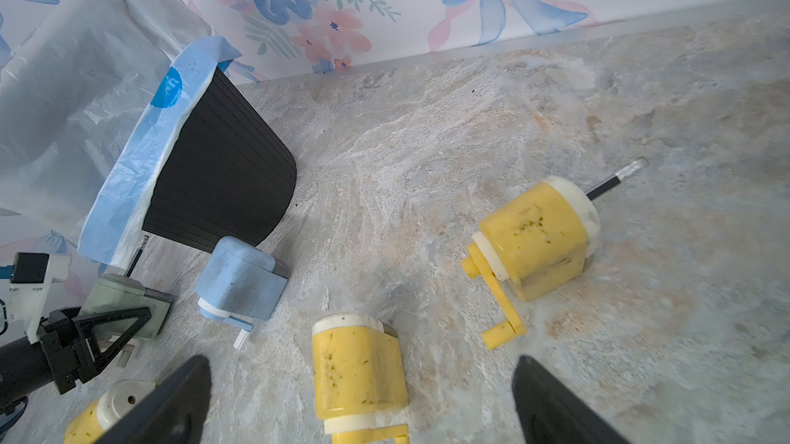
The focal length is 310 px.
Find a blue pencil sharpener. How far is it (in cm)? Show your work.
Position in the image: (242, 282)
Opposite edges: (200, 274), (272, 312)
Span in the image = √((272 − 200)² + (312 − 274)²) = 81 px
Actual span ≈ 8.6 cm
Distance = focal length × actual span ÷ span in the image = 310 × 8.6 ÷ 81 = 32.9 cm
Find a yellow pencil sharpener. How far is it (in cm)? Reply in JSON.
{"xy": [356, 355], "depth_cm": 21.7}
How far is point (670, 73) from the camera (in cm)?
28.2
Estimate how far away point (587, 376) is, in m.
0.216
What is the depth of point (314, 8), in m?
0.479
